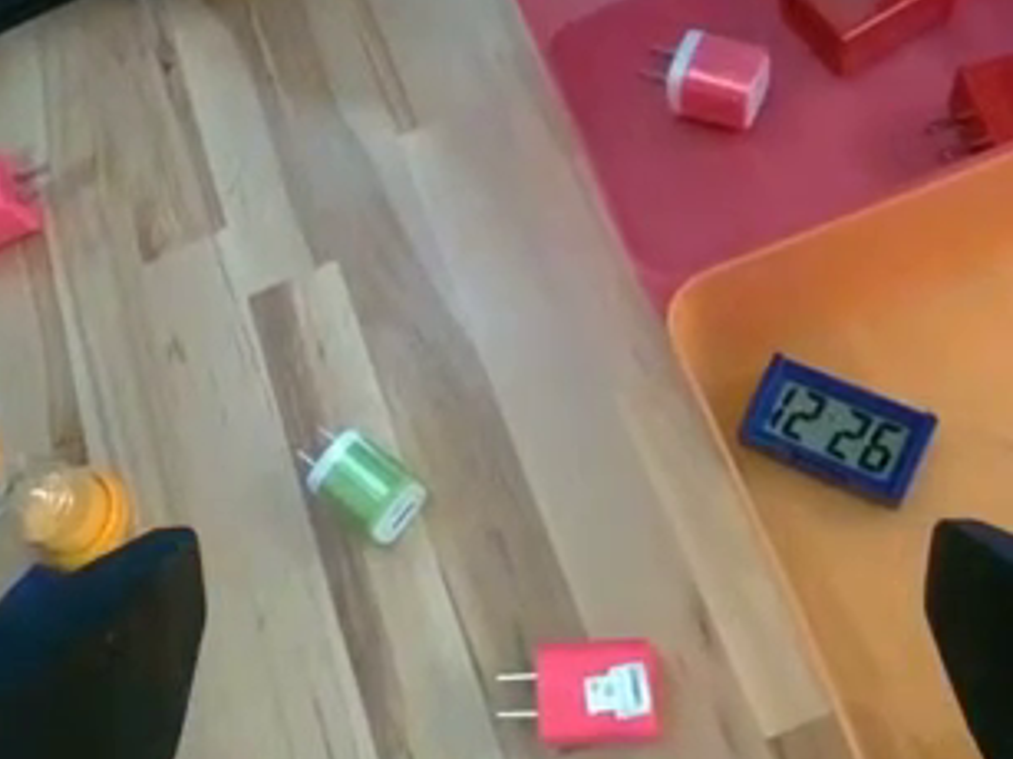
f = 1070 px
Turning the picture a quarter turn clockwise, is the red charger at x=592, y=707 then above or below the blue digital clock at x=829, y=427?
above
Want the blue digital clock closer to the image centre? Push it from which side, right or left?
right
